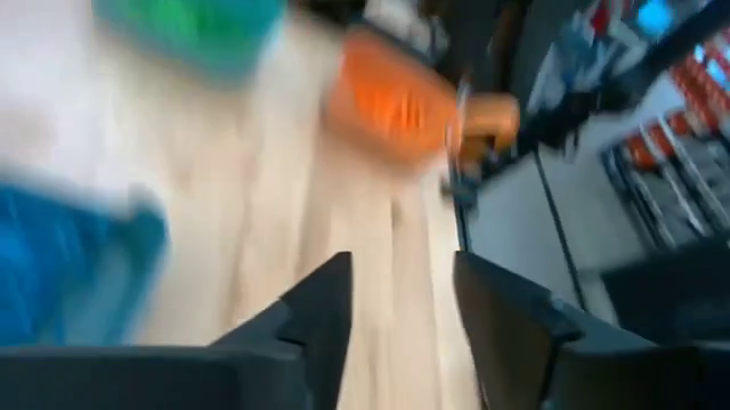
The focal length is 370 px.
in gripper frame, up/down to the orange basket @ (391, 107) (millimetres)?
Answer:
A correction of 17 millimetres up.
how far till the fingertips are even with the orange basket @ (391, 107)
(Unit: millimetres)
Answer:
Around 369 millimetres forward.
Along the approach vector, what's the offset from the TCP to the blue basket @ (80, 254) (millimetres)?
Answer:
Around 87 millimetres to go.
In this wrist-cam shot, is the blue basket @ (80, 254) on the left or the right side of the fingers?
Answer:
Left, that's it.
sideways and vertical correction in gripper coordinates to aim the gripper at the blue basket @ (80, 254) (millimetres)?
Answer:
Move the gripper 172 millimetres left and 39 millimetres down.
